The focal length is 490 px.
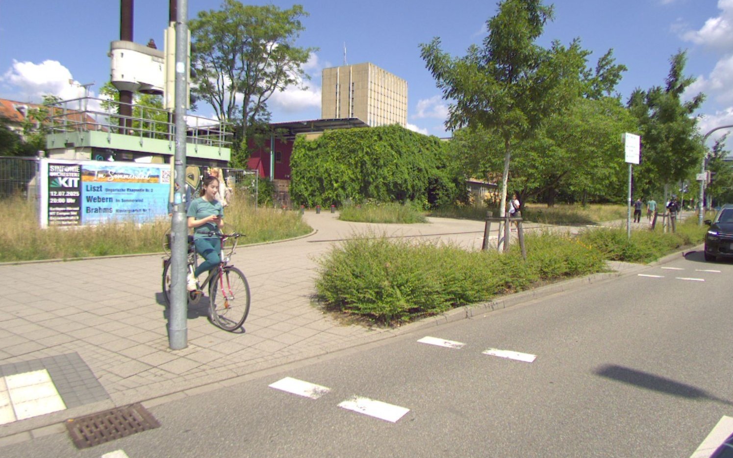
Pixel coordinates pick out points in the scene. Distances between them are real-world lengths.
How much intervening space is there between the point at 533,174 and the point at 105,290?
87.3 feet

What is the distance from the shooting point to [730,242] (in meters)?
13.6

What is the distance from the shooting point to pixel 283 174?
60322 mm

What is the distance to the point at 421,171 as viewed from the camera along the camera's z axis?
34.6m

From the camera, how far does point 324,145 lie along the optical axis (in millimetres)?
35769

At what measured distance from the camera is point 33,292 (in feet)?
21.4

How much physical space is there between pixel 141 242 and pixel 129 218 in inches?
27.4

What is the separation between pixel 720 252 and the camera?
13.6 meters

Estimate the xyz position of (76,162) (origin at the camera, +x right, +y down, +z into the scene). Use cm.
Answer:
(-709, -157, 1154)

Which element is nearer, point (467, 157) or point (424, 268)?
point (424, 268)

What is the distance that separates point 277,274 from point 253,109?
127ft

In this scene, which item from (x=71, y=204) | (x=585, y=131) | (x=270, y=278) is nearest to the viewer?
(x=270, y=278)

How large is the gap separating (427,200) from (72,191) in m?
27.6

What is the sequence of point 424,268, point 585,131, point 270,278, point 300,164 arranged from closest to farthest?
point 424,268 < point 270,278 < point 585,131 < point 300,164

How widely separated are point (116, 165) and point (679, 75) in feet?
60.9

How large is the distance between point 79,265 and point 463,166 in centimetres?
2299

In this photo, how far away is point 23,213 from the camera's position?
1079 cm

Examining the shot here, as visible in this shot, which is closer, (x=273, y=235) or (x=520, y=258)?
(x=520, y=258)

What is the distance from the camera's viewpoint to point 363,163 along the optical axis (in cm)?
3411

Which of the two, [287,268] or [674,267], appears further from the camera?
[674,267]

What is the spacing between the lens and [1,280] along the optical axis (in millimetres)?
7043

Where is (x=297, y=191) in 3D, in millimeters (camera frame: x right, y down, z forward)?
(-5181, -2707, 36002)

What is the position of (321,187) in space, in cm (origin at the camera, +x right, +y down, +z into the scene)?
(-335, -298, 3564)
